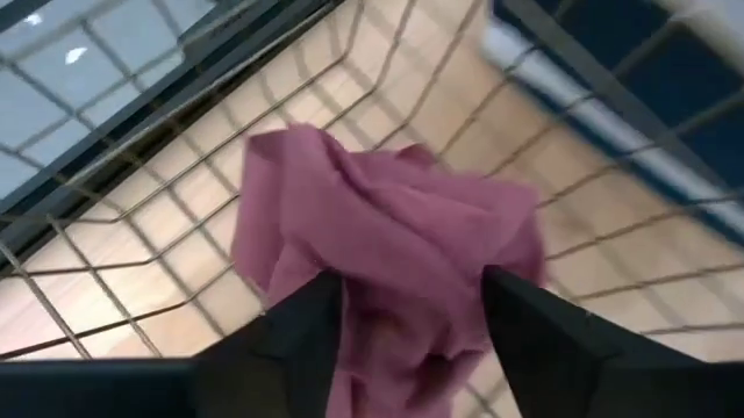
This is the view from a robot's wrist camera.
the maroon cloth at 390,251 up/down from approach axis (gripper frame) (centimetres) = up: 1.3
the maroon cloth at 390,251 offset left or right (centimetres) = left: 0.6
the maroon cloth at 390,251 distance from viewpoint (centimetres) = 9.7
